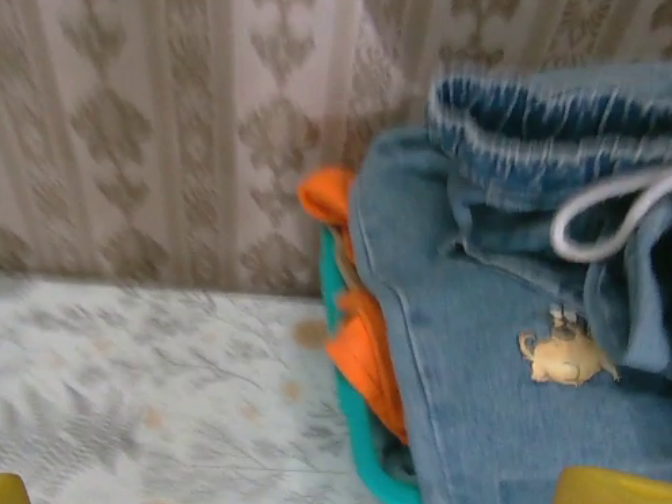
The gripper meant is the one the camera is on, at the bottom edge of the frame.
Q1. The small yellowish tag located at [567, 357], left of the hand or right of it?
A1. Hmm, right.

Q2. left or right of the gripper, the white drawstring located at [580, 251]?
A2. That's right.

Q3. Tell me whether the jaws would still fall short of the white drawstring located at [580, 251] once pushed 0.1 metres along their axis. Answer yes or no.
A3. yes

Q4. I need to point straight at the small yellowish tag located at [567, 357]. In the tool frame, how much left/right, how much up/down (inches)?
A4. Shift 5.9 inches right and 3.0 inches down.

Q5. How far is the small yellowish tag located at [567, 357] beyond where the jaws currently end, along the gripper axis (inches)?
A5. Something like 6.6 inches.

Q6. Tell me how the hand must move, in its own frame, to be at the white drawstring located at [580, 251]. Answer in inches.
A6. It's 6.1 inches right, 1.0 inches down and 7.5 inches forward in the gripper's frame.

